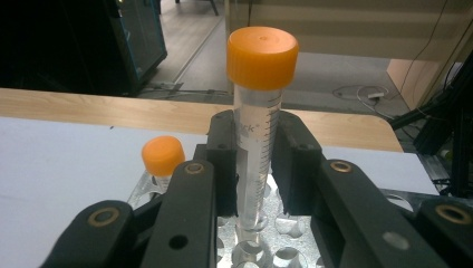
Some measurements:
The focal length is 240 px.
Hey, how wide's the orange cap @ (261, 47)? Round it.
Approximately 2 centimeters
